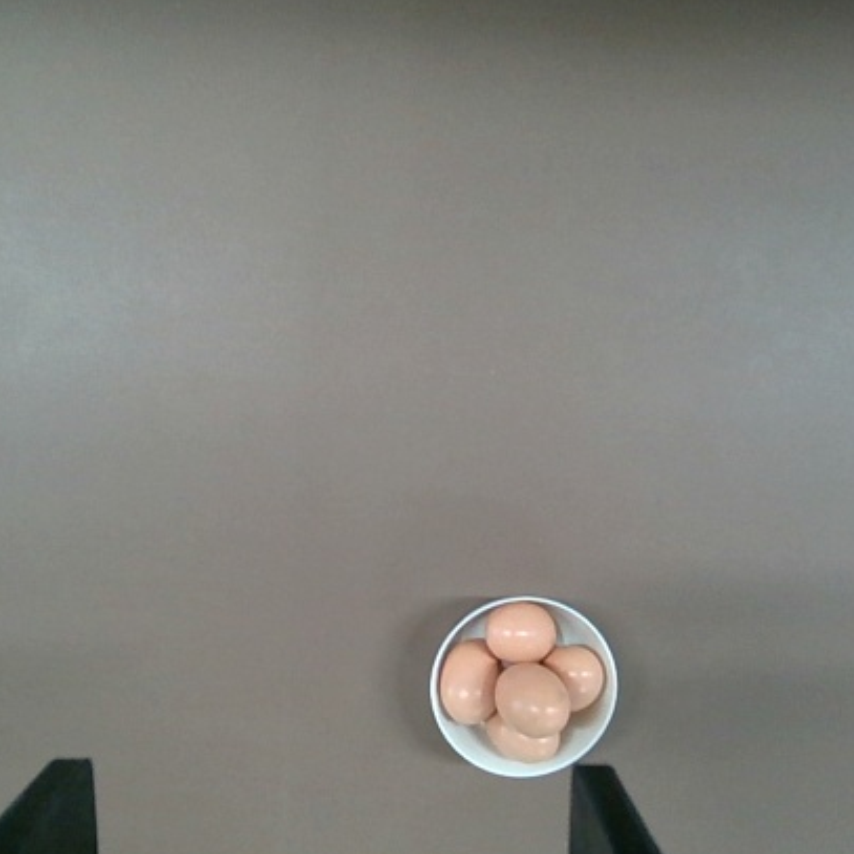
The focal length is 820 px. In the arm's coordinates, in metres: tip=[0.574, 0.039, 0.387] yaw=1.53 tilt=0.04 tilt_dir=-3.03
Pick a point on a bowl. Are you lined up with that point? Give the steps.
Bowl: pixel (525, 687)
Spot straight below the gripper: (375, 531)
Gap right in the image: about 0.092 m
Gap up in the image: about -0.090 m
Image right, in the arm's axes = (cos(yaw), sin(yaw)) = (cos(1.53), sin(1.53)) = (0.041, 0.999)
Image up, in the arm's axes = (-sin(yaw), cos(yaw)) = (-0.999, 0.041)
Move = gap right * image right + gap up * image up = 0.092 * (0.041, 0.999) + (-0.090) * (-0.999, 0.041) = (0.094, 0.088) m
Goal = tip + move = (0.574, 0.039) + (0.094, 0.088) = (0.668, 0.127) m
Length of the move = sqrt(0.094^2 + 0.088^2) = 0.129 m
Lined up (within 0.02 m)? 0.129 >= 0.02, so no
